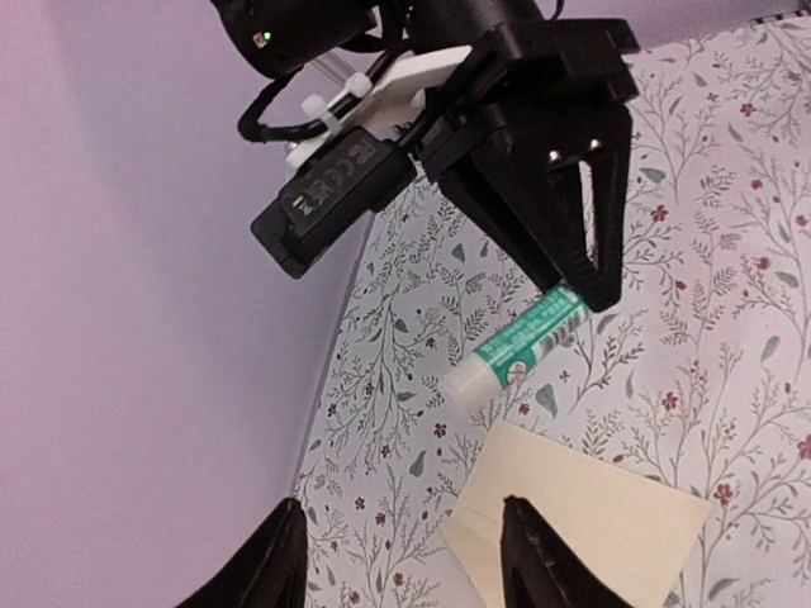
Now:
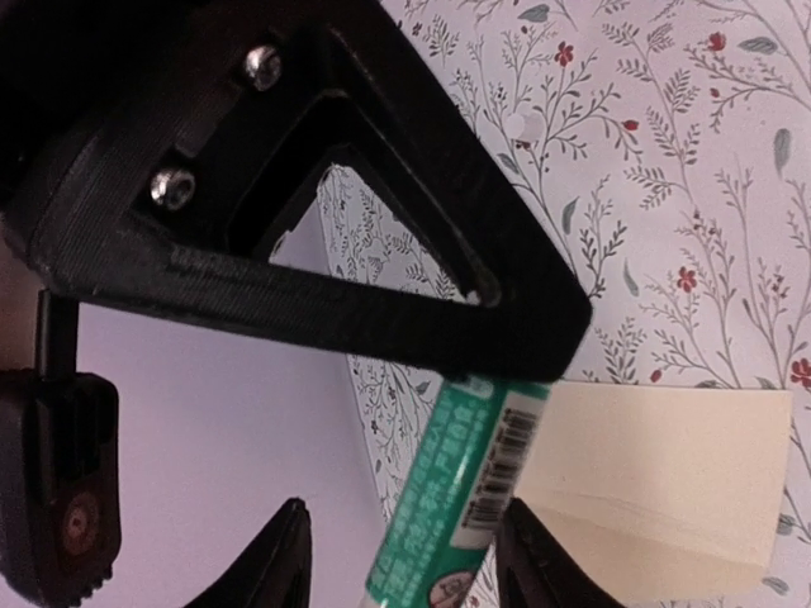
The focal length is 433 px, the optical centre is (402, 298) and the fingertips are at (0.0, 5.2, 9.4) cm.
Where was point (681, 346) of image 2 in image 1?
[645, 444]
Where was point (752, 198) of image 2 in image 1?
[737, 369]
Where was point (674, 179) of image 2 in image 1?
[692, 334]
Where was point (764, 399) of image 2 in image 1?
[690, 502]
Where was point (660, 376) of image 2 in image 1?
[621, 460]
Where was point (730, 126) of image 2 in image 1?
[745, 318]
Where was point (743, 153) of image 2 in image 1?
[744, 339]
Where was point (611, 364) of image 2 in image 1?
[587, 438]
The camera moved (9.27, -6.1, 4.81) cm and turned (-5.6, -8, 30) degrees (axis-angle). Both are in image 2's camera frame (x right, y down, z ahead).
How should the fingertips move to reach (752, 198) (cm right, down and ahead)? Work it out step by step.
Same point in image 1: (737, 369)
Lens distortion: too large to triangulate
Depth ≈ 17.4 cm
Right of the camera ≈ 18.6 cm
Down from the camera ≈ -5.4 cm
Offset = (right, down, depth) - fingertips = (18.6, -5.4, 17.4) - (0.0, 5.2, 9.4) = (18.6, -10.6, 8.0) cm
Would closing now pinch that exact spot? no
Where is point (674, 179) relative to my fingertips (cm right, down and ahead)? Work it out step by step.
Same point in image 1: (692, 334)
Lens distortion: too large to triangulate
Depth ≈ 21.3 cm
Right of the camera ≈ 16.0 cm
Down from the camera ≈ -7.0 cm
Offset = (right, down, depth) - fingertips = (16.0, -7.0, 21.3) - (0.0, 5.2, 9.4) = (16.0, -12.2, 11.9) cm
Would closing now pinch that exact spot? no
